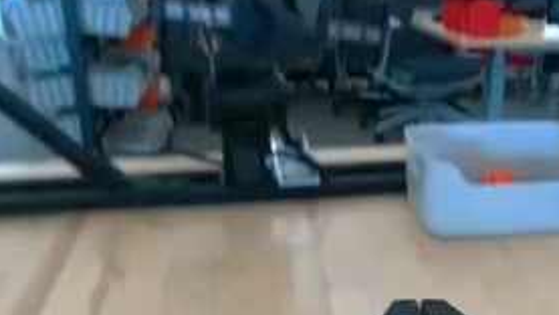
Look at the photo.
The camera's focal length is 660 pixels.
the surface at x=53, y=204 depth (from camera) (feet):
2.4
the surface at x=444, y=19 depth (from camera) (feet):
8.6
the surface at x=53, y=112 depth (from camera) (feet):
9.1
